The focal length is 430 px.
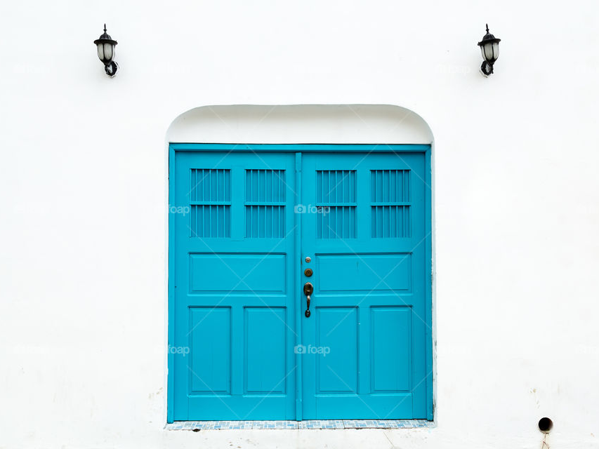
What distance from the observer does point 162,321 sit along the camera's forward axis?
2.88m

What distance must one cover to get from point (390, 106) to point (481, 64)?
0.67 m

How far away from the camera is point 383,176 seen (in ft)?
10.3

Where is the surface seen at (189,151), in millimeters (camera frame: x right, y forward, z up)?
(-798, 3086, 526)

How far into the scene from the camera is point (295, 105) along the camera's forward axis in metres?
2.93

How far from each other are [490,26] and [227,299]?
263 cm

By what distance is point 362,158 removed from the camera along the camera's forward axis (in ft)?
10.3

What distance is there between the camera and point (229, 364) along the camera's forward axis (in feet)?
10.1

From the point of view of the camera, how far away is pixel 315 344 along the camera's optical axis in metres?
3.08

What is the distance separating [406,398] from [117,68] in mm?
3053

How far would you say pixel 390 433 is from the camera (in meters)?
2.92

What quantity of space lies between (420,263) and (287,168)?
119cm

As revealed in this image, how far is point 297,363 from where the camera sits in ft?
10.0

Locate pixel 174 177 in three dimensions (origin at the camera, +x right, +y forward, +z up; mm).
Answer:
(-894, 3050, 334)

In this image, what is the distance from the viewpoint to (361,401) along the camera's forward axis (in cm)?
307

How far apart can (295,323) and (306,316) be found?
96 mm

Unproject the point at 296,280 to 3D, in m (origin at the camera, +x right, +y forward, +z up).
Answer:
(-0.02, 3.07, -0.41)

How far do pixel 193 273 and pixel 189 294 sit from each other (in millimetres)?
150
